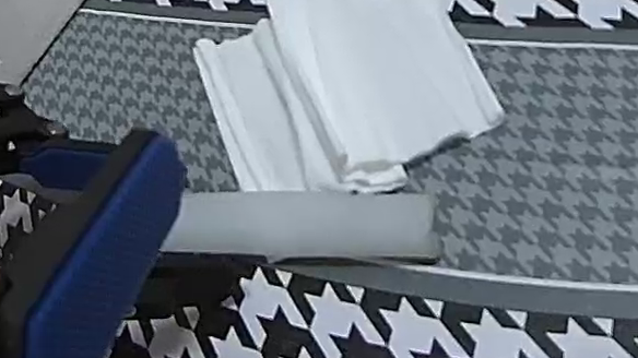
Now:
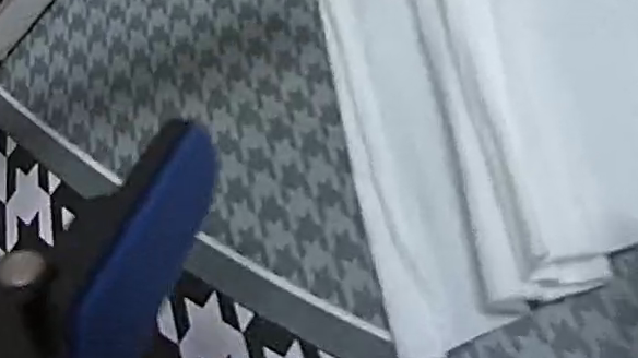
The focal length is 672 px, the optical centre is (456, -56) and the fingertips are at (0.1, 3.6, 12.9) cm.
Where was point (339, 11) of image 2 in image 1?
[209, 59]
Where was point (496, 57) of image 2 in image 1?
[315, 69]
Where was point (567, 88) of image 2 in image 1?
[360, 71]
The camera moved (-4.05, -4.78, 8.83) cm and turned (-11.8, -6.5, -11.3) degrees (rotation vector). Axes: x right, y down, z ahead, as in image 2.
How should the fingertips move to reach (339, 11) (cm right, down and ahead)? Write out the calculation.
Match in image 1: (209, 59)
Lens distortion: significant, but it mostly cancels in the depth
Without the rotation = (209, 59) rotated by (11.8, 6.5, 11.3) degrees = (290, -122)
Disparity in y = -122 − 11 = -133 px
Pixels from centre = -122 − (-56) = -66 px
Depth = (focal length × move down − pixels from centre × move ahead) ÷ disparity = (672 × (-4.78) − (-66) × 8.83) ÷ (-133) = (-3212.16 − (-582.78)) ÷ (-133) = -2629.38 ÷ (-133) = 19.8 cm
Right of the camera = (x − centre x) × depth ÷ focal length = (339 − 456) × 19.8 ÷ 672 = -3.4 cm
Down from the camera = (y − centre y) × depth ÷ focal length = (11 − (-56)) × 19.8 ÷ 672 = 2.0 cm
From the fingertips = (right, down, depth) − fingertips = (-3.4, 2.0, 19.8) − (0.1, 3.6, 12.9) = (-3.5, -1.6, 6.9) cm
Between the fingers? no
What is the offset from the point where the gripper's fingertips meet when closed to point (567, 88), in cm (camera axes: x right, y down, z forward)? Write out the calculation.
Match in image 1: (360, 71)
Lens distortion: small
Without the rotation = (360, 71) rotated by (11.8, 6.5, 11.3) degrees = (429, -82)
Disparity in y = -82 − 88 = -170 px
Pixels from centre = -82 − (-56) = -26 px
Depth = (focal length × move down − pixels from centre × move ahead) ÷ disparity = (672 × (-4.78) − (-26) × 8.83) ÷ (-170) = (-3212.16 − (-229.58)) ÷ (-170) = -2982.58 ÷ (-170) = 17.5 cm
Right of the camera ≈ 3.0 cm
Down from the camera ≈ 3.9 cm
From the fingertips = (right, down, depth) − fingertips = (3.0, 3.9, 17.5) − (0.1, 3.6, 12.9) = (2.9, 0.3, 4.6) cm
Between the fingers? no
